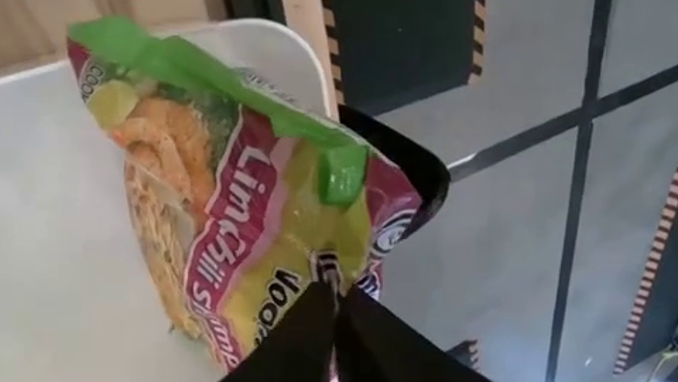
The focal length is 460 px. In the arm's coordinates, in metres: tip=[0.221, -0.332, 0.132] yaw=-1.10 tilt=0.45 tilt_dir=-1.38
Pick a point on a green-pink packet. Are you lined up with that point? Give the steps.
Green-pink packet: at (229, 208)
Going straight down, the gripper lands at: (195, 149)
Gap right in the picture: about -0.017 m (as if seen from straight overhead; perspective puts the point's pixel right of the landing spot)
Gap up in the picture: about 0.018 m (as if seen from straight overhead; perspective puts the point's pixel below the landing spot)
Picture right, in the arm's axes = (cos(yaw), sin(yaw)) = (cos(-1.10), sin(-1.10)) = (0.454, -0.891)
Picture up, in the arm's axes = (-sin(yaw), cos(yaw)) = (0.891, 0.454)
Move = gap right * picture right + gap up * picture up = -0.017 * (0.454, -0.891) + 0.018 * (0.891, 0.454) = (0.008, 0.023) m
Target = tip + move = (0.221, -0.332) + (0.008, 0.023) = (0.229, -0.309) m
Distance to move = sqrt(0.008^2 + 0.023^2) = 0.024 m
Lined up (within 0.02 m)? 0.024 >= 0.02, so no
